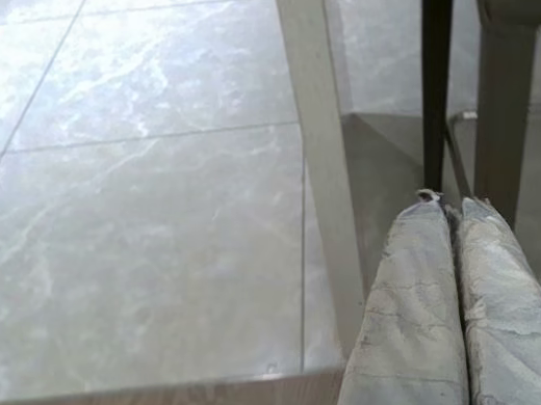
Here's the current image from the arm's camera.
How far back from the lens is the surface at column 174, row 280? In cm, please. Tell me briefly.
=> Close to 108.4 centimetres.
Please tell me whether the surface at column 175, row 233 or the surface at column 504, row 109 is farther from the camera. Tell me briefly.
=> The more distant is the surface at column 175, row 233.
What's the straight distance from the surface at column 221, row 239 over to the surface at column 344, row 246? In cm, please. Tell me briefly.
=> ~41.0 centimetres
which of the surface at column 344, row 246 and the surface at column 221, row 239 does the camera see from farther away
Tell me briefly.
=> The surface at column 221, row 239 sits farther back.
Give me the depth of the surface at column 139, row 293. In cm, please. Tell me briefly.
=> About 107.3 centimetres from the camera.
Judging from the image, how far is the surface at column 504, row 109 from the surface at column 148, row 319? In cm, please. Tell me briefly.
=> I'd say 66.6 centimetres.
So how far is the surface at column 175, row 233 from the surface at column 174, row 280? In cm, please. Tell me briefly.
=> Roughly 10.8 centimetres in a straight line.
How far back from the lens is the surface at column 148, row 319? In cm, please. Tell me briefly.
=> It's 102.9 centimetres away.
